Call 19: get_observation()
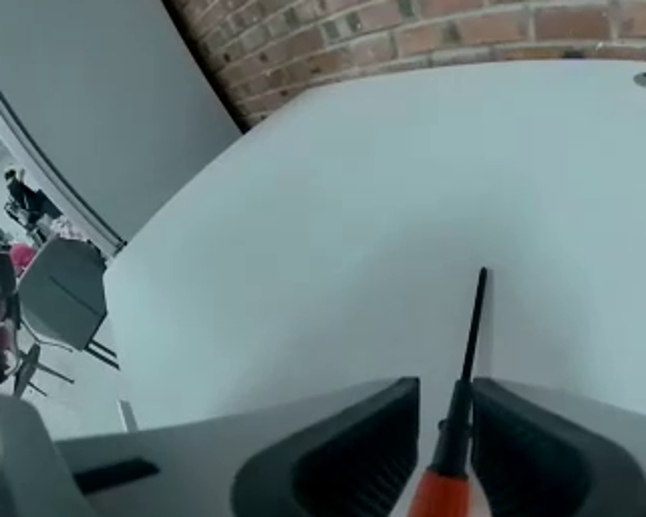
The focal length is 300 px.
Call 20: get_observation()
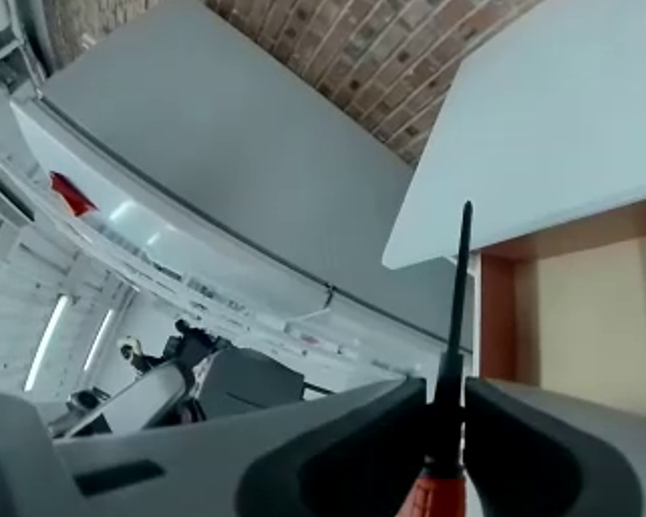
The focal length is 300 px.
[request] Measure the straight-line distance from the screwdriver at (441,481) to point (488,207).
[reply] The distance of the screwdriver at (441,481) from point (488,207) is about 0.257 m.
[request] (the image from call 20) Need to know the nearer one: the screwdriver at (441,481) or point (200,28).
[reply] Of the screwdriver at (441,481) and point (200,28), nearest the camera position is the screwdriver at (441,481).
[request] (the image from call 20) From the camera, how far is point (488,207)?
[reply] The distance from the camera to point (488,207) is 0.271 m.
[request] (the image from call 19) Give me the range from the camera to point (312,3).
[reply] Measured from the camera, point (312,3) is 0.512 m away.
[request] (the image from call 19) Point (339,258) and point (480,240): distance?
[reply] Measured point to point, point (339,258) and point (480,240) are 0.111 m apart.
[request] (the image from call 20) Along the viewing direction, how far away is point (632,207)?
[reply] The distance from the camera to point (632,207) comes out to 0.208 m.
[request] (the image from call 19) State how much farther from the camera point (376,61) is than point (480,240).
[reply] Taking point (480,240) as the reference, point (376,61) is farther away by 0.344 m.
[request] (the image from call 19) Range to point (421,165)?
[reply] The distance between the lens and point (421,165) is 0.269 m.
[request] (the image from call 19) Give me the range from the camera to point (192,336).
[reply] The z-distance from the camera to point (192,336) is 0.291 m.
